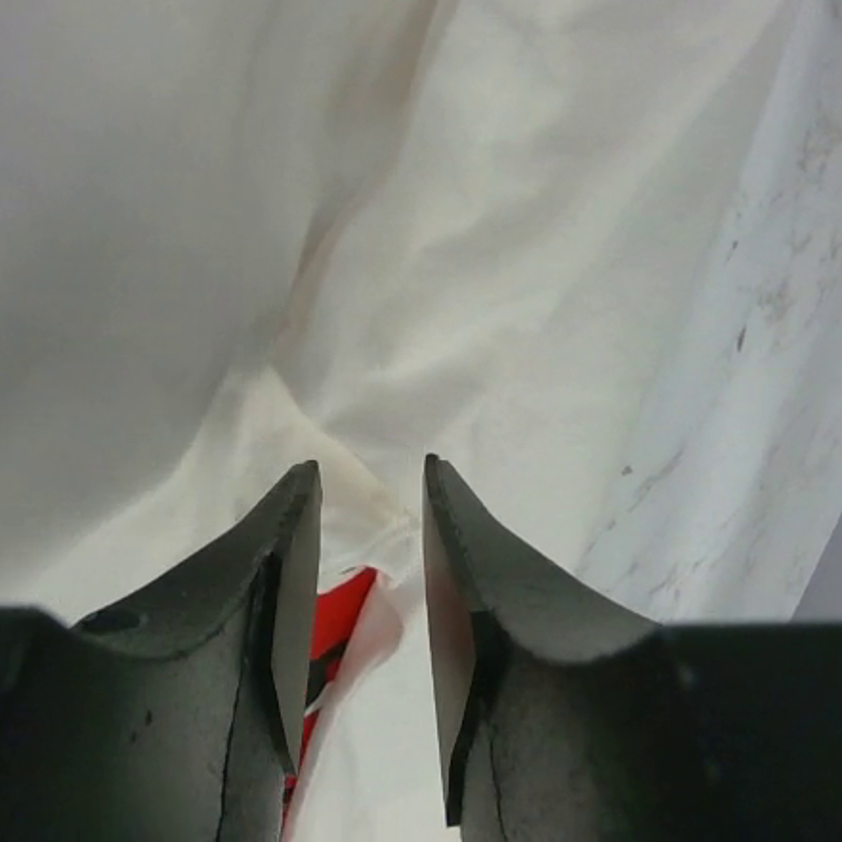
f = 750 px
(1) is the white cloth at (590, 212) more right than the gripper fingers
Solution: yes
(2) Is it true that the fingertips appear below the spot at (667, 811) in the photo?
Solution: no
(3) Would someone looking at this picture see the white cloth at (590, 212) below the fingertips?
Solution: no
